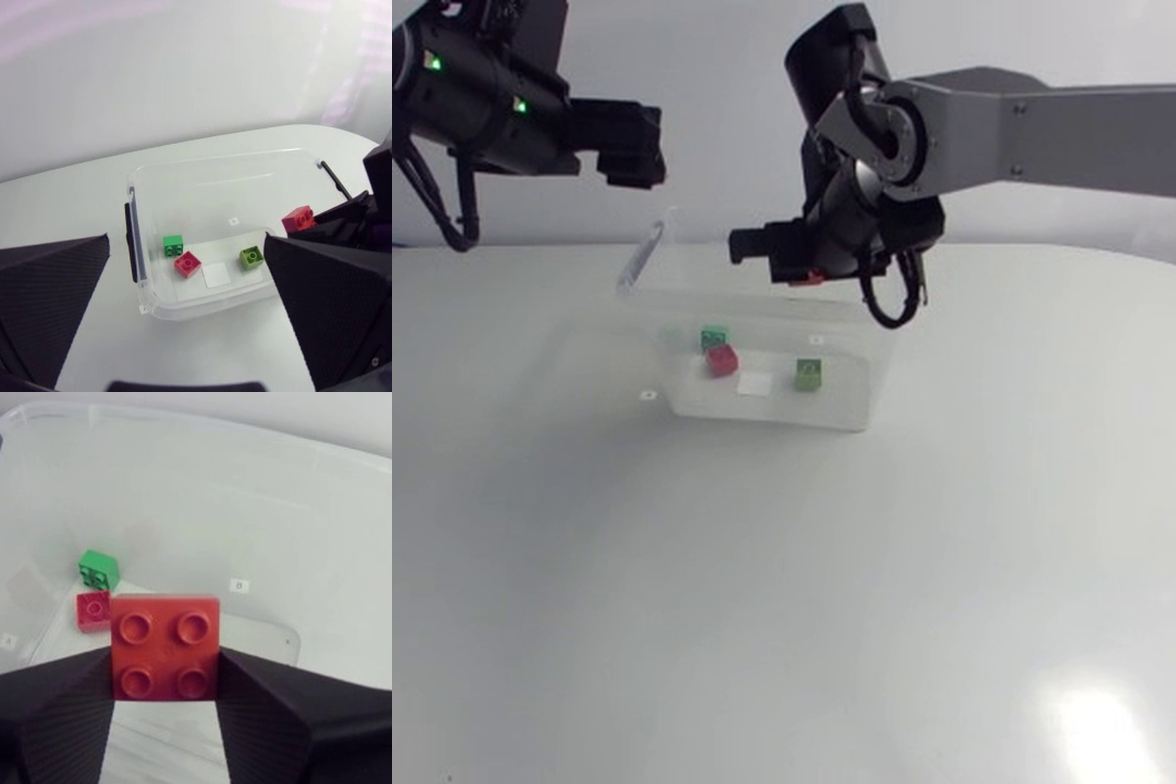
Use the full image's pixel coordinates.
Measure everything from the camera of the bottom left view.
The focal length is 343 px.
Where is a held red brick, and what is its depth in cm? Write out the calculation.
Position in the image: (164, 649)
Opposite edges: (112, 647), (218, 647)
Apparent size = 218 - 112 = 106 px
True size: about 3.1 cm
Depth = focal length * true size / apparent size = 343 * 3.1 / 106 = 10.0 cm
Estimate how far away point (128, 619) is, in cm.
9.6
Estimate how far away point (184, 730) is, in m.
0.255
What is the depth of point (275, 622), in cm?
30.4
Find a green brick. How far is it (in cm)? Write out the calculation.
Position in the image: (96, 562)
Opposite edges: (78, 569), (118, 571)
Apparent size = sqrt((118 - 78)^2 + (571 - 569)^2) = 40 px
True size: about 3.8 cm
Depth = focal length * true size / apparent size = 343 * 3.8 / 40 = 32.6 cm
